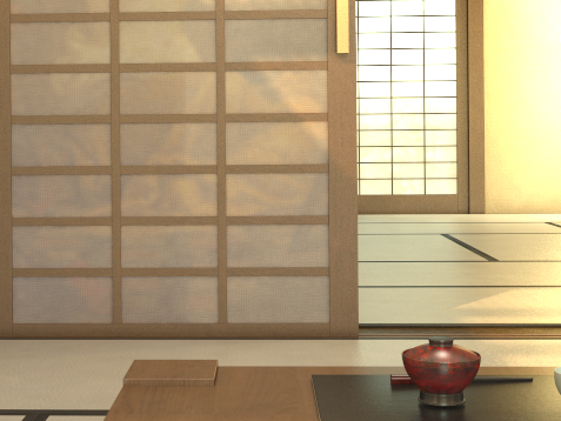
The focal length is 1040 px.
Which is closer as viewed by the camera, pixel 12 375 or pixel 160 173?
pixel 12 375

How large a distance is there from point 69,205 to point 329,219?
917mm

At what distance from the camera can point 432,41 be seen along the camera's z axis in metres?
9.63

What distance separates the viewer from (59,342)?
11.7 feet

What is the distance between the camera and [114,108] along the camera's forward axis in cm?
363

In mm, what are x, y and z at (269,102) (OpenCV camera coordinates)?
(-37, -378, 3648)

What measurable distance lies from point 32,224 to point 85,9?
2.56ft

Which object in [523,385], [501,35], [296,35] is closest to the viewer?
[523,385]

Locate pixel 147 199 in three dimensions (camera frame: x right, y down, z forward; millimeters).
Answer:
(-469, -40, 3663)

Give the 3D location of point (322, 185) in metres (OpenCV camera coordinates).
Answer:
(0.15, -0.09, 3.67)

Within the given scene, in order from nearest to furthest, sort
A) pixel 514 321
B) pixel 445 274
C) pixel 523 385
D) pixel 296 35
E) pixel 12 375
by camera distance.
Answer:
pixel 523 385 < pixel 12 375 < pixel 296 35 < pixel 514 321 < pixel 445 274

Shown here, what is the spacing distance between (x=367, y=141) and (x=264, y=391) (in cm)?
831

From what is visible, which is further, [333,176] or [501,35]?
[501,35]

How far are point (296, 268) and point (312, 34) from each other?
32.3 inches

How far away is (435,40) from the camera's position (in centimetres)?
964

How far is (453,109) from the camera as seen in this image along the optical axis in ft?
31.8

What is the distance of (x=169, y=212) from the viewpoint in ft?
12.0

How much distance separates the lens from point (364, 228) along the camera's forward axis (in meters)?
8.10

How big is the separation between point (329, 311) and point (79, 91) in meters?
1.17

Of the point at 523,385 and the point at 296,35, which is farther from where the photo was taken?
the point at 296,35

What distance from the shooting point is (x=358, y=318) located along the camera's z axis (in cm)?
369

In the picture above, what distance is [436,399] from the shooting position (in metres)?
1.35

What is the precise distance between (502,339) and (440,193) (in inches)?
242
